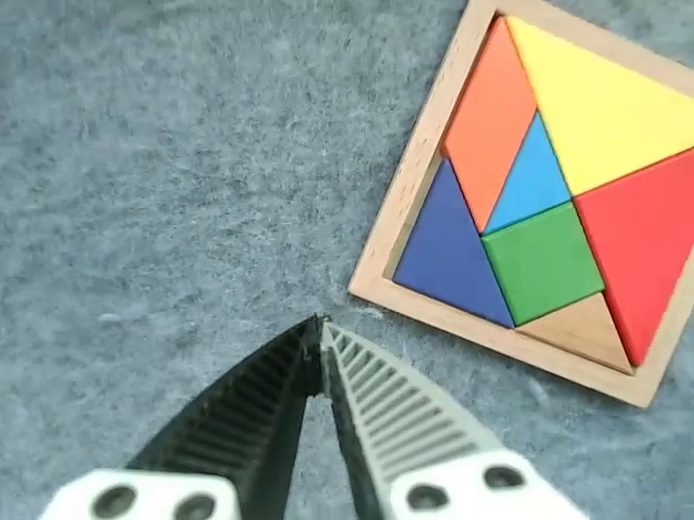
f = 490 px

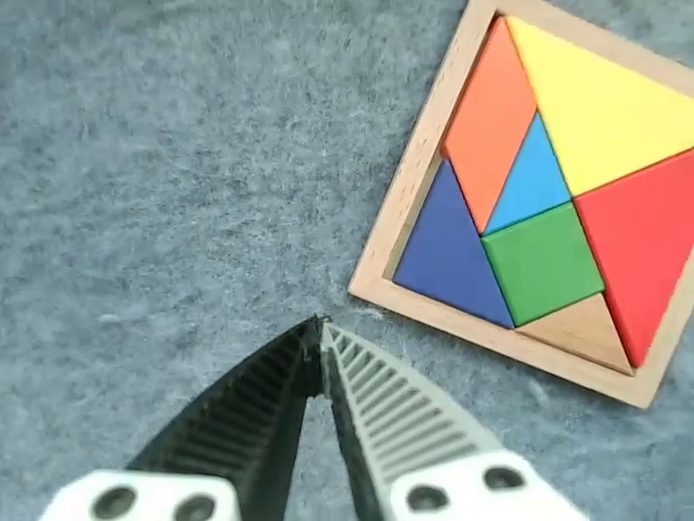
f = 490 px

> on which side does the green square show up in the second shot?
Right.
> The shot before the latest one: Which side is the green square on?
Right.
